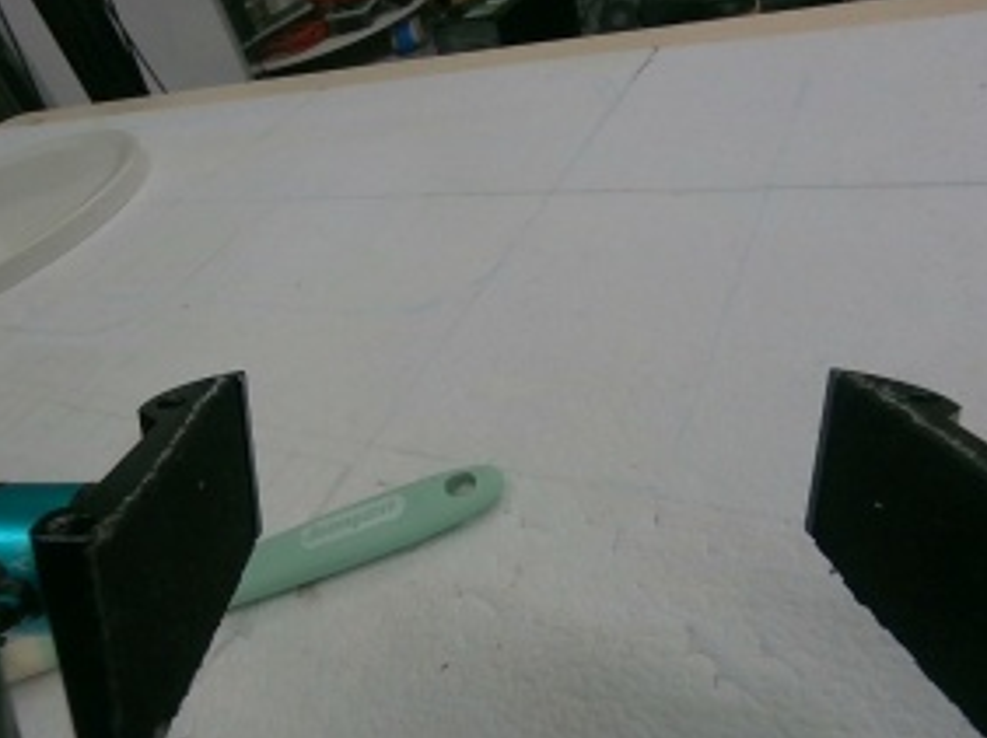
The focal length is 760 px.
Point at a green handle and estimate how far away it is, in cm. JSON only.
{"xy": [414, 512], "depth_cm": 16.4}
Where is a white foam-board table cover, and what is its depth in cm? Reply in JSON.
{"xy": [540, 267], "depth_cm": 23.3}
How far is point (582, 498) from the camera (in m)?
0.161
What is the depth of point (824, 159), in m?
0.235
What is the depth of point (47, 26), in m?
1.344
